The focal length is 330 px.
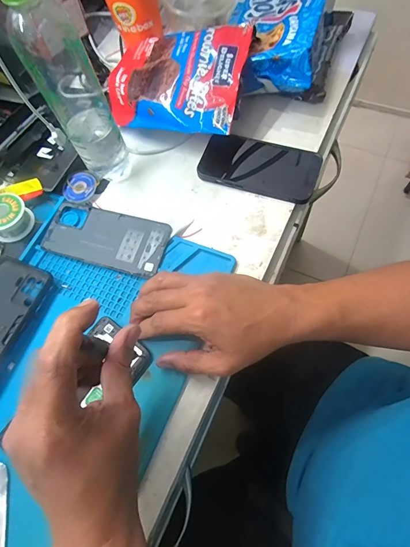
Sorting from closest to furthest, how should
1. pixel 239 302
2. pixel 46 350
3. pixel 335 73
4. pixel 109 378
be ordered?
pixel 46 350
pixel 109 378
pixel 239 302
pixel 335 73

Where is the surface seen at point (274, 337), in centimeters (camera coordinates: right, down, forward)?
(6.5, 5.9, 30.3)

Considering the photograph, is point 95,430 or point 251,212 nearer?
point 95,430

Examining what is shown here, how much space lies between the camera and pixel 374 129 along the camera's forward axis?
4.435ft

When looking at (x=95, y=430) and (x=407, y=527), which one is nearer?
(x=95, y=430)

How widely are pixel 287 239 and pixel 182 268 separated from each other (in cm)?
13.5

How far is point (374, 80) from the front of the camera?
132.1cm

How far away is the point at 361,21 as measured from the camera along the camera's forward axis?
1.690 ft

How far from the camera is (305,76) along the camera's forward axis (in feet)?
1.30

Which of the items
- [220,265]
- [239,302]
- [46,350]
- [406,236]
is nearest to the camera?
[46,350]

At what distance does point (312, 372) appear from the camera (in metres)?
0.49

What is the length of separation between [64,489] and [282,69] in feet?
1.53

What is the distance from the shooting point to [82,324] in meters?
0.21

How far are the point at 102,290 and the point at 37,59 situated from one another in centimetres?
37.7

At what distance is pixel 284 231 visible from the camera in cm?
40.3

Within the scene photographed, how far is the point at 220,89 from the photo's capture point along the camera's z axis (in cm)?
40.6

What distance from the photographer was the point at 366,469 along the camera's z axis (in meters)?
0.29

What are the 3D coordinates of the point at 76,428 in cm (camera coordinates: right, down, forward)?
(-7.8, 9.4, 19.8)

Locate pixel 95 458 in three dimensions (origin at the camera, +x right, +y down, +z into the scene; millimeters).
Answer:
(-69, 116, 206)

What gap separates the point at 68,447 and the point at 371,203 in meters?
1.37

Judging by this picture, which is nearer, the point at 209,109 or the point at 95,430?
the point at 95,430

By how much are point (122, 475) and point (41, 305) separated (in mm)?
230
